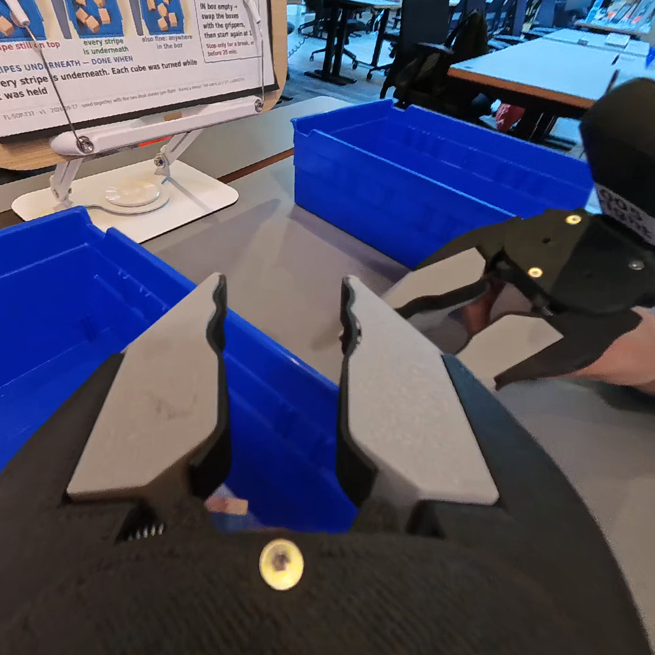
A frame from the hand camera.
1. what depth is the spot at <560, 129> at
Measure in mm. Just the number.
3555
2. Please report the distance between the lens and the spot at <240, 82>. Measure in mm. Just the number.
349
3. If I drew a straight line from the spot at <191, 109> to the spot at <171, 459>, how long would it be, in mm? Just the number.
349
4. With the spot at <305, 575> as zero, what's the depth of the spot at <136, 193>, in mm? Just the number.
357
